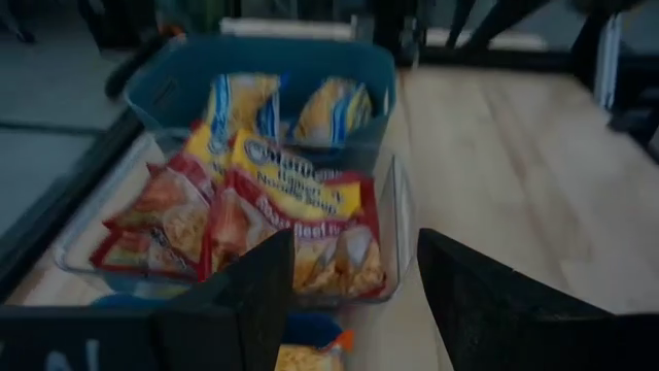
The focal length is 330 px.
In terms of distance to the camera, between pixel (603,154) and pixel (142,53) the larger belongs to pixel (142,53).
The photo places pixel (513,277) at a depth of 7 cm.
From the camera's viewpoint, the farther of pixel (478,338) and pixel (65,282) is pixel (65,282).
The distance between the lens and pixel (239,163) is 23 cm.
The straight-line distance between pixel (603,154) and pixel (128,116) is 67 cm.
From the lens, pixel (128,116) is about 46 cm away.
